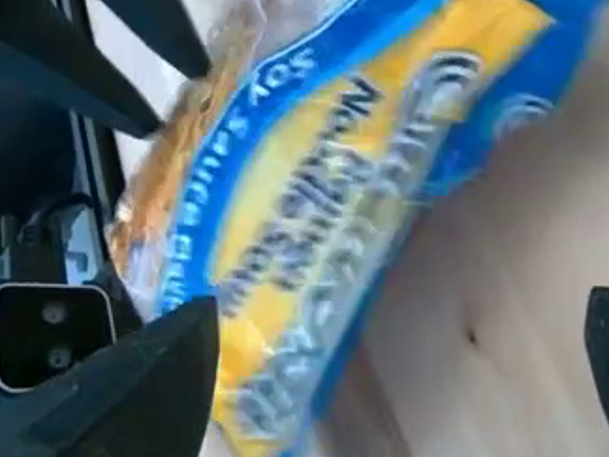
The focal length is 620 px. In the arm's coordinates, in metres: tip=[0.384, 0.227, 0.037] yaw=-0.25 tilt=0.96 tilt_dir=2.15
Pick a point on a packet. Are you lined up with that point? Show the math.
Packet: at (361, 162)
Spot straight below the gripper: (517, 333)
Error right in the image ≈ -0.012 m
Error up in the image ≈ 0.034 m
Image right, in the arm's axes = (cos(yaw), sin(yaw)) = (cos(-0.25), sin(-0.25)) = (0.969, -0.247)
Image up, in the arm's axes = (-sin(yaw), cos(yaw)) = (0.247, 0.969)
Move = error right × image right + error up × image up = -0.012 × (0.969, -0.247) + 0.034 × (0.247, 0.969) = (-0.003, 0.036) m
Goal = tip + move = (0.384, 0.227) + (-0.003, 0.036) = (0.381, 0.263) m
Length of the move = √((-0.003)² + 0.036²) = 0.036 m
Lined up (within 0.02 m)? 0.036 ≥ 0.02, so no
